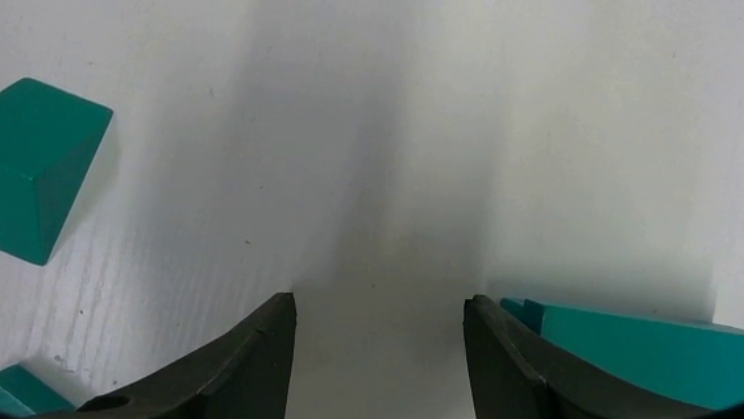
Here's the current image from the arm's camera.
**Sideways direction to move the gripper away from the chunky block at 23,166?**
right

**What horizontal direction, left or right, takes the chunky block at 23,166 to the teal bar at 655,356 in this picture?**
right

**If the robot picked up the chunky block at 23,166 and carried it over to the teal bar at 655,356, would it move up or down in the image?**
down

